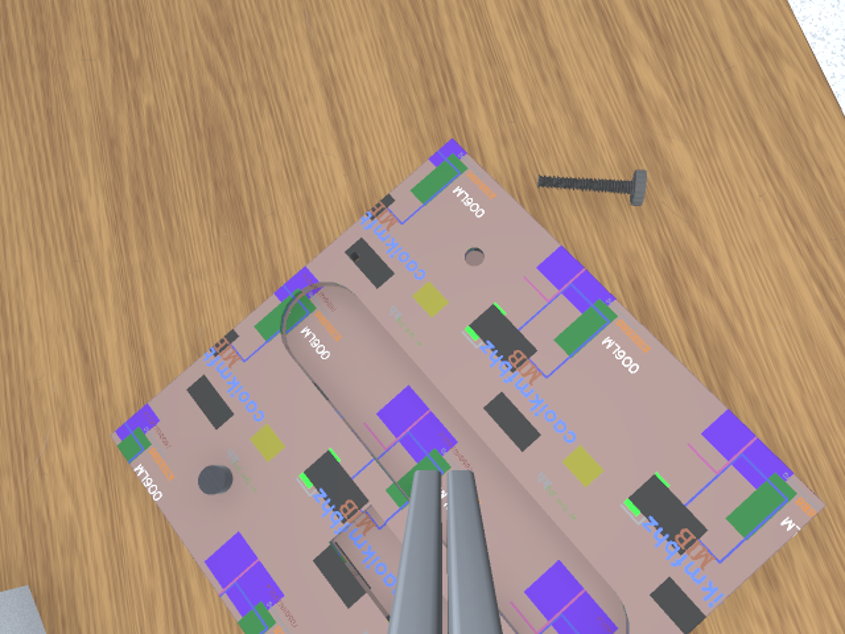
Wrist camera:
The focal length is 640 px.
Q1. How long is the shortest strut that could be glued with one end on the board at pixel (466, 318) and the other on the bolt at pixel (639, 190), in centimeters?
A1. 1.0

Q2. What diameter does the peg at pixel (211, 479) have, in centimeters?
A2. 1.1

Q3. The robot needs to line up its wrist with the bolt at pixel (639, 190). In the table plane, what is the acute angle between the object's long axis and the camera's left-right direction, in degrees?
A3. 8

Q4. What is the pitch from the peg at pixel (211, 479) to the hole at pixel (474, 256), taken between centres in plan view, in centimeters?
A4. 13.6

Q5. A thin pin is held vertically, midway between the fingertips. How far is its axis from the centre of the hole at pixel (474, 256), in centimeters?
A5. 8.9

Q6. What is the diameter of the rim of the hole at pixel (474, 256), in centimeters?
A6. 0.8

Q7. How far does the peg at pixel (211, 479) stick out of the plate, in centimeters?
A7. 0.7

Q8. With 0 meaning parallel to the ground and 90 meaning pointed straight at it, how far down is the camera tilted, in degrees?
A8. 75

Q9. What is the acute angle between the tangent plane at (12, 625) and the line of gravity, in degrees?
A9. 0

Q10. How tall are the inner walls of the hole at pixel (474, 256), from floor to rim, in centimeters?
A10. 0.4

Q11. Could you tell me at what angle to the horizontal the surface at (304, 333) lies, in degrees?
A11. 0

